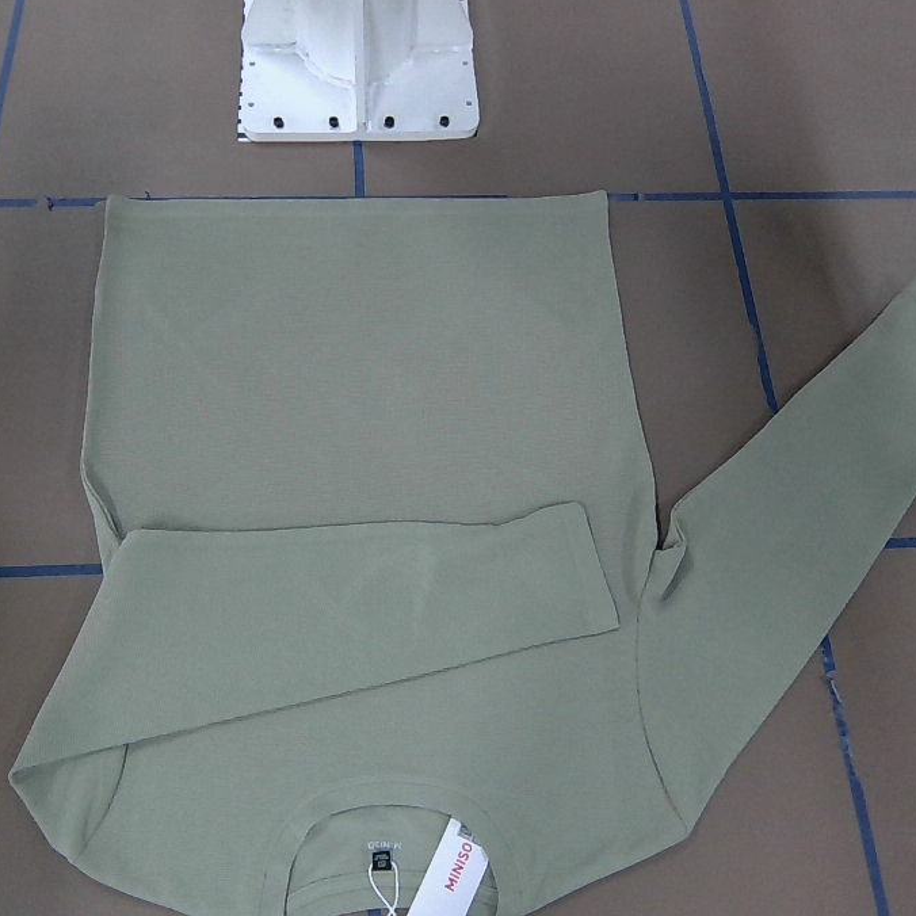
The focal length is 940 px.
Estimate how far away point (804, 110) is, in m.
1.07
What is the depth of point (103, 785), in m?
0.74
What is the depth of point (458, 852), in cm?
73.1
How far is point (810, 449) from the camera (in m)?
0.90
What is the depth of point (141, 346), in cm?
91.4
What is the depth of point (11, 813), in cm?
73.2
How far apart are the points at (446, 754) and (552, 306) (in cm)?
44.8
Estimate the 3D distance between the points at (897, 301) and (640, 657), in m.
0.47
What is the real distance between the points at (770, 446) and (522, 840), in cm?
42.7
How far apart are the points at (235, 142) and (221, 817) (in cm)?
68.4
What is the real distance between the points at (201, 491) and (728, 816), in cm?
52.6
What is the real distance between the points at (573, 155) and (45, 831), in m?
0.83
